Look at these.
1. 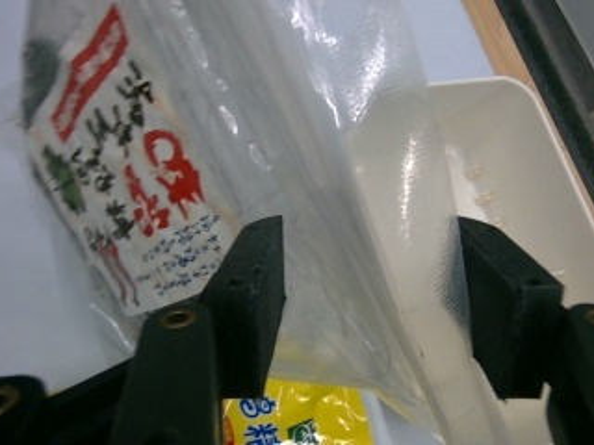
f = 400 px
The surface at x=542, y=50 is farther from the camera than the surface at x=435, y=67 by 927 mm.
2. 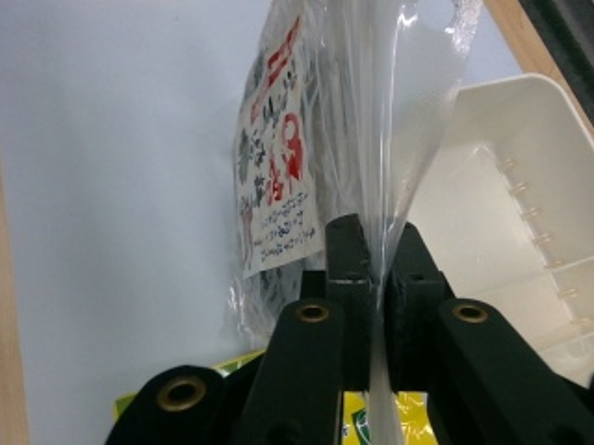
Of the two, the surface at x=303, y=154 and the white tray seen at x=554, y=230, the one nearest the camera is the surface at x=303, y=154.
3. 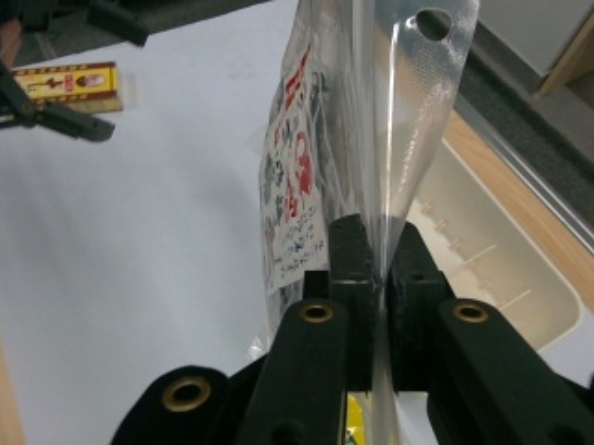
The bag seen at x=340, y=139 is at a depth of 114 mm.
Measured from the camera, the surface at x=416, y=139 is 89 mm away.
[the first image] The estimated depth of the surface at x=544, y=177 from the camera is 280 mm.
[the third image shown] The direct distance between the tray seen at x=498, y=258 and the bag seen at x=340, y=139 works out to 307 mm.
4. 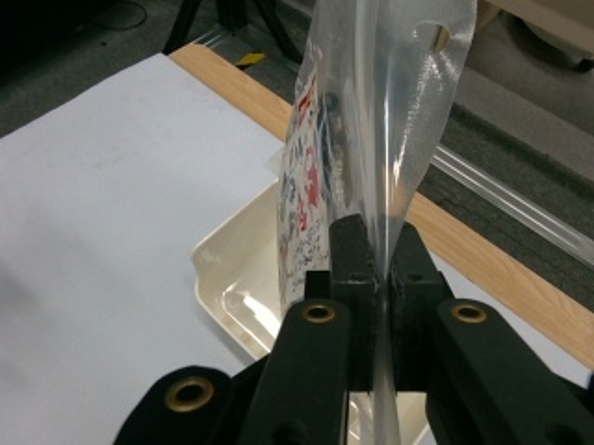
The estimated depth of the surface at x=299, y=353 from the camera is 61 mm.
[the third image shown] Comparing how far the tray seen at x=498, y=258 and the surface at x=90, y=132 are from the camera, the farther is the tray seen at x=498, y=258.
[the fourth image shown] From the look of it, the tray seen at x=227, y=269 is 407 mm from the camera.
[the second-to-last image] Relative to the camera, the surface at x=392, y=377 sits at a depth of 80 mm.
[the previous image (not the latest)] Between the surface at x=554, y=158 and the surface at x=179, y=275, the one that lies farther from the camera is the surface at x=554, y=158.
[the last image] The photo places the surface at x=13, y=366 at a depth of 394 mm.
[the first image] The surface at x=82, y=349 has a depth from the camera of 268 mm.
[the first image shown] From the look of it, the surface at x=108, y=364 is 266 mm from the camera.
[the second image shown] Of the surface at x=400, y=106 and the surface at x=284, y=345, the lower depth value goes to the surface at x=284, y=345.
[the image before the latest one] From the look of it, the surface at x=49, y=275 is 400 mm from the camera.
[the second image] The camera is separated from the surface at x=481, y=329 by 64 mm.
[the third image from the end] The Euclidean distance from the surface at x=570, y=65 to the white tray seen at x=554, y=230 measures 1249 mm.
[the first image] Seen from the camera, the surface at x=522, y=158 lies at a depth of 296 mm.
